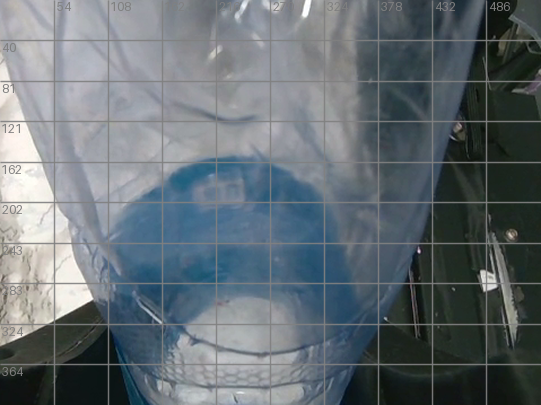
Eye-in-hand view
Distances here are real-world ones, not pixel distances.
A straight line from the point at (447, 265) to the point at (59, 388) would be 32 centimetres long.
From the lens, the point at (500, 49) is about 43 centimetres away.
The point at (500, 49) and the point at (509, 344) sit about 27 centimetres from each other.
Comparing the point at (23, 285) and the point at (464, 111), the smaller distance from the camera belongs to the point at (23, 285).
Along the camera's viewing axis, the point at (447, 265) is 34 centimetres out.
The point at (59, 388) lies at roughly 7 centimetres from the camera.
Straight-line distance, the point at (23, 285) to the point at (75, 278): 3 centimetres.
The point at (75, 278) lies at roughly 29 centimetres from the camera.
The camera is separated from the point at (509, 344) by 32 centimetres.
